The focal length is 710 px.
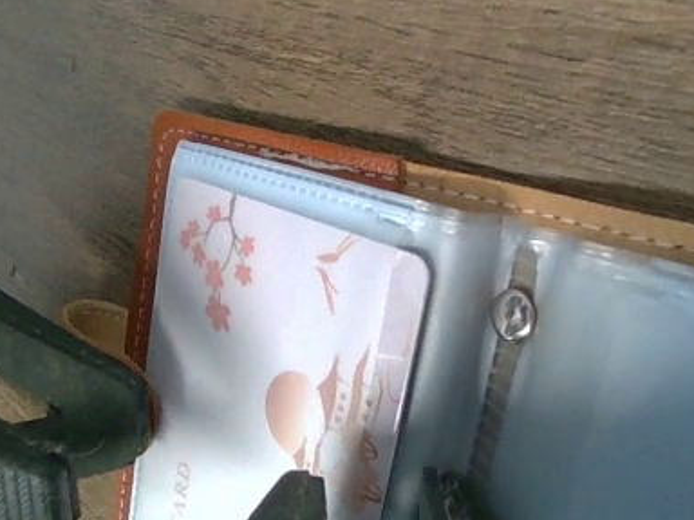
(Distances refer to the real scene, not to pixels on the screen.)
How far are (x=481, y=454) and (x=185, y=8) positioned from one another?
95 millimetres

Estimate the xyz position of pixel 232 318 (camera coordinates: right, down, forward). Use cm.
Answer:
(-1.8, 0.9, 11.3)

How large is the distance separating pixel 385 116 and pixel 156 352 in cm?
5.9

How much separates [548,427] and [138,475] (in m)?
0.08

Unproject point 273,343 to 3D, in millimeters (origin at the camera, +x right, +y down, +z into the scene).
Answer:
(-11, 13, 108)

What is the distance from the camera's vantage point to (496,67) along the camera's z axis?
0.09m

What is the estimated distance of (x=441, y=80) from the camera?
0.10 metres

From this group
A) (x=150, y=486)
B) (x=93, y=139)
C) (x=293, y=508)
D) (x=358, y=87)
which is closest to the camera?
(x=293, y=508)

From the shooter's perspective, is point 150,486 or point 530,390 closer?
point 530,390

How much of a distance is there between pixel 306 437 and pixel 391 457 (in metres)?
0.02

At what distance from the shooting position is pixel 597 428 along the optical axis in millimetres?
85

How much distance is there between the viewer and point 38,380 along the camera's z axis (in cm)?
12.4

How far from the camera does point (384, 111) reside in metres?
0.10

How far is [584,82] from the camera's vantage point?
85mm

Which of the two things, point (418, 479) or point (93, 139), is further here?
point (93, 139)

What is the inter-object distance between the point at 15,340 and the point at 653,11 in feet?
0.36

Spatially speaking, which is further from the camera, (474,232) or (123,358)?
(123,358)

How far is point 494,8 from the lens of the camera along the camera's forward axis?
9.2 cm

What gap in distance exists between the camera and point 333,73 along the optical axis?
0.360 feet

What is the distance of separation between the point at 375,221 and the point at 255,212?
21mm

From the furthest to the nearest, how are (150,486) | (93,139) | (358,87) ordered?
(93,139), (150,486), (358,87)

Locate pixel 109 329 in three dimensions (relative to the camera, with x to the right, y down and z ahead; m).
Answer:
(-0.049, 0.014, 0.146)

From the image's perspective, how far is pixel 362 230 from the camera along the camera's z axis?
0.325ft
